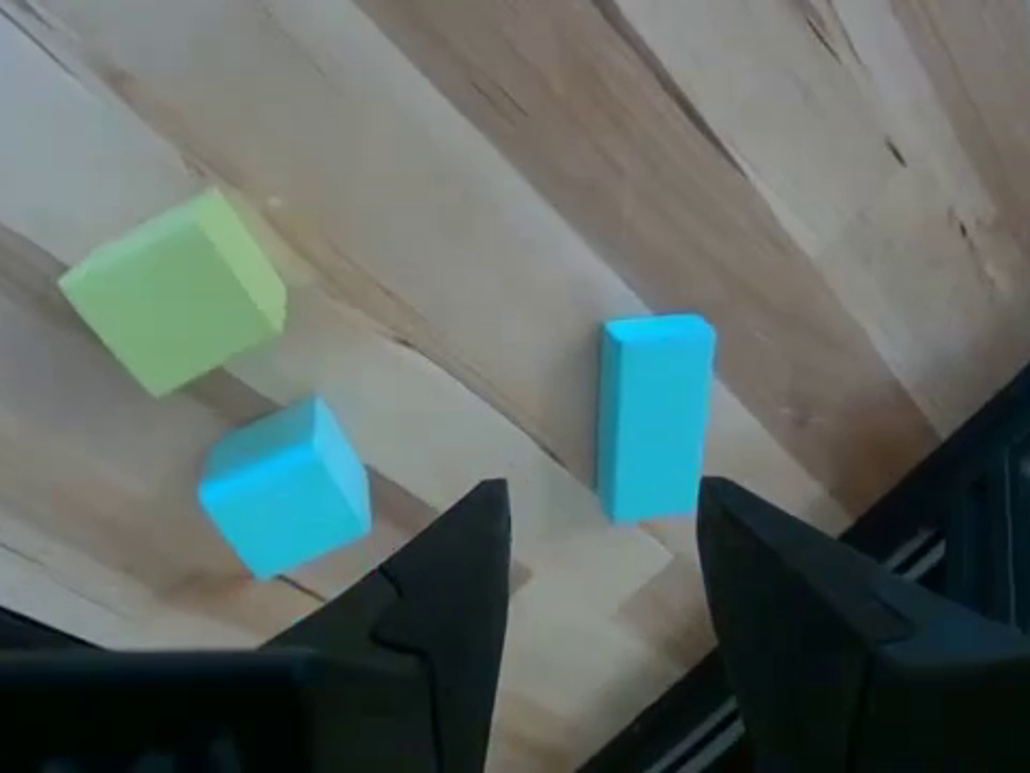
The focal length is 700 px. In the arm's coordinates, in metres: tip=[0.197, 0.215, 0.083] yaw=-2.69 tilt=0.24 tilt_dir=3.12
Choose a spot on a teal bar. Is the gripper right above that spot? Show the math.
Teal bar: at (655, 415)
Where the gripper would land: (512, 304)
Error right in the picture ~ 0.038 m
Error up in the picture ~ -0.031 m
Picture right, in the arm's axes = (cos(yaw), sin(yaw)) = (cos(-2.69), sin(-2.69)) = (-0.900, -0.436)
Picture up, in the arm's axes = (-sin(yaw), cos(yaw)) = (0.436, -0.900)
Move = error right * picture right + error up * picture up = 0.038 * (-0.900, -0.436) + (-0.031) * (0.436, -0.900) = (-0.048, 0.011) m
Goal = tip + move = (0.197, 0.215) + (-0.048, 0.011) = (0.149, 0.226) m
Length of the move = sqrt((-0.048)**2 + 0.011**2) = 0.049 m
Lined up (within 0.02 m)? 0.049 >= 0.02, so no
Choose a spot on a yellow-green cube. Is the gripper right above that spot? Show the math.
Yellow-green cube: at (174, 290)
Where the gripper would land: (512, 304)
Error right in the picture ~ -0.074 m
Error up in the picture ~ 0.020 m
Picture right, in the arm's axes = (cos(yaw), sin(yaw)) = (cos(-2.69), sin(-2.69)) = (-0.900, -0.436)
Picture up, in the arm's axes = (-sin(yaw), cos(yaw)) = (0.436, -0.900)
Move = error right * picture right + error up * picture up = -0.074 * (-0.900, -0.436) + 0.020 * (0.436, -0.900) = (0.075, 0.014) m
Goal = tip + move = (0.197, 0.215) + (0.075, 0.014) = (0.272, 0.229) m
Length of the move = sqrt(0.075**2 + 0.014**2) = 0.076 m
Lined up (within 0.02 m)? 0.076 >= 0.02, so no
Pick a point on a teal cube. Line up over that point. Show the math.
Teal cube: at (286, 488)
Where the gripper would land: (512, 304)
Error right in the picture ~ -0.060 m
Error up in the picture ~ -0.030 m
Picture right, in the arm's axes = (cos(yaw), sin(yaw)) = (cos(-2.69), sin(-2.69)) = (-0.900, -0.436)
Picture up, in the arm's axes = (-sin(yaw), cos(yaw)) = (0.436, -0.900)
Move = error right * picture right + error up * picture up = -0.060 * (-0.900, -0.436) + (-0.030) * (0.436, -0.900) = (0.041, 0.053) m
Goal = tip + move = (0.197, 0.215) + (0.041, 0.053) = (0.238, 0.268) m
Length of the move = sqrt(0.041**2 + 0.053**2) = 0.067 m
Lined up to begin with (within 0.02 m)? 0.067 >= 0.02, so no
